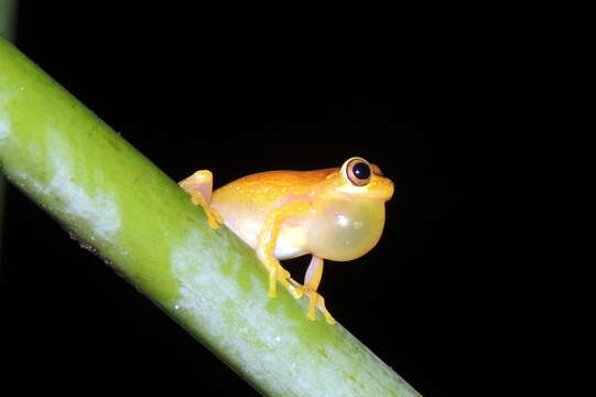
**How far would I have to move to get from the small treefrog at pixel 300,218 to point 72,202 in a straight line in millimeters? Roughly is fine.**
48

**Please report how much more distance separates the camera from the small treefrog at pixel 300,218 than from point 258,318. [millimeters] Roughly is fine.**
38

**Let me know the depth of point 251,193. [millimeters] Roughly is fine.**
132

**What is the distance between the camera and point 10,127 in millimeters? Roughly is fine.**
81

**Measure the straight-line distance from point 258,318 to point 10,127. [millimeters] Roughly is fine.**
26

